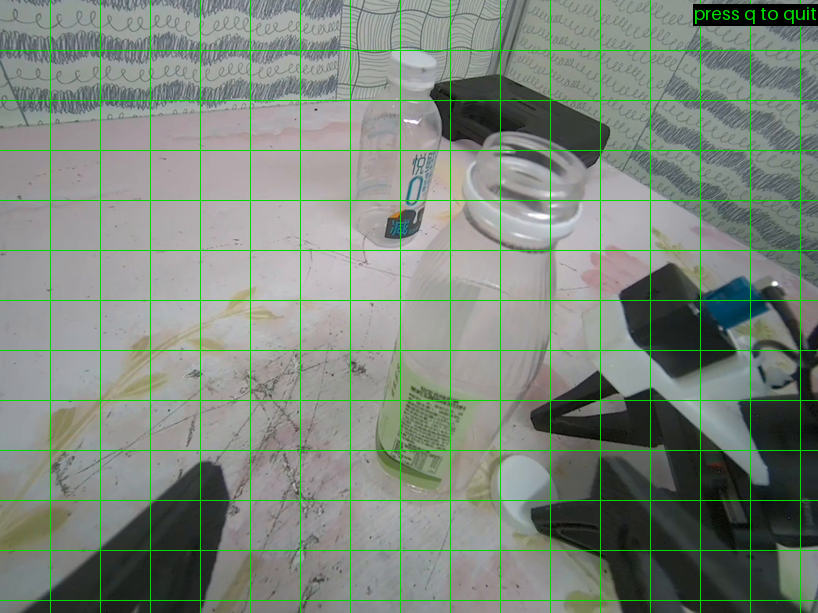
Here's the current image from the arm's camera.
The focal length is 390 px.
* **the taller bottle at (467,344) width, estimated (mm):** 58
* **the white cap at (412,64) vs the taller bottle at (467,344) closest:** taller bottle
